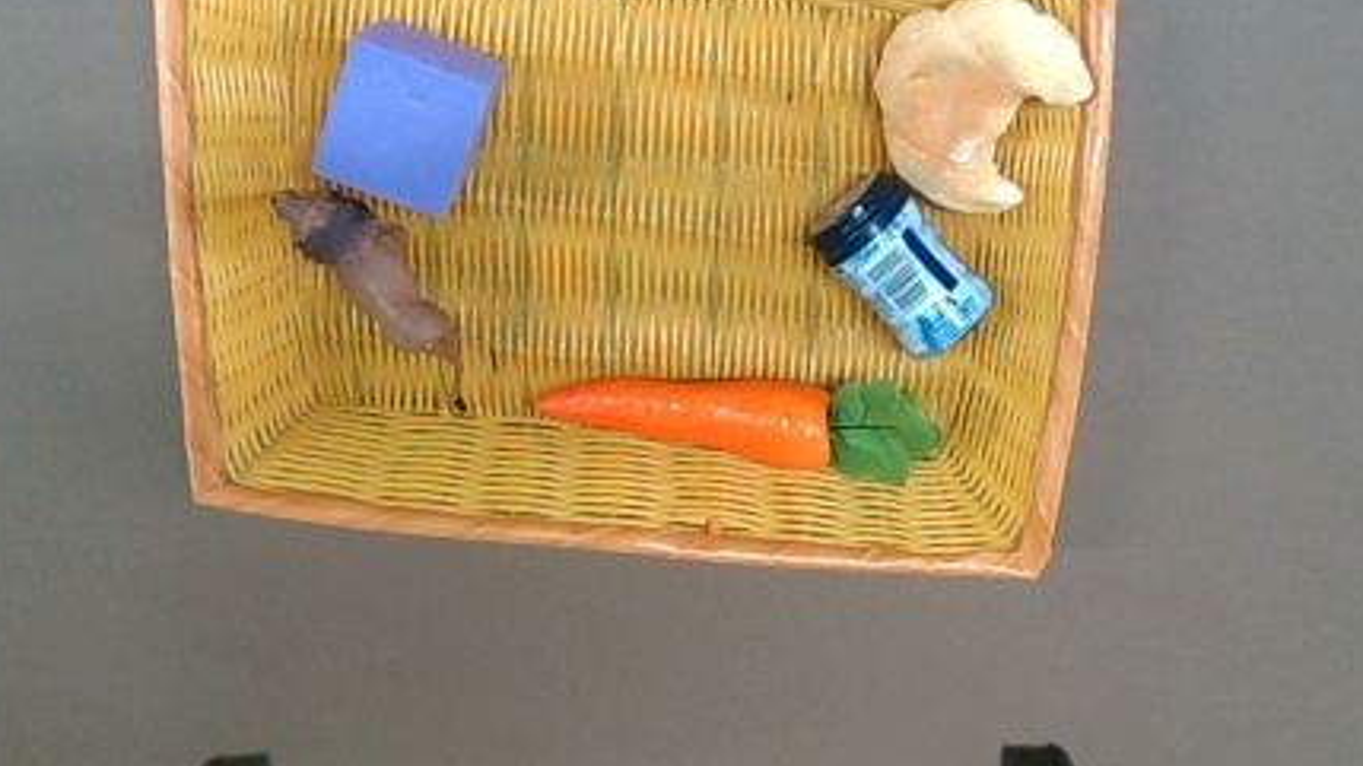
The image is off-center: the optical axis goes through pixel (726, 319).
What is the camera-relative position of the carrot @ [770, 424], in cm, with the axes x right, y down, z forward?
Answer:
2.1, 4.9, 57.5
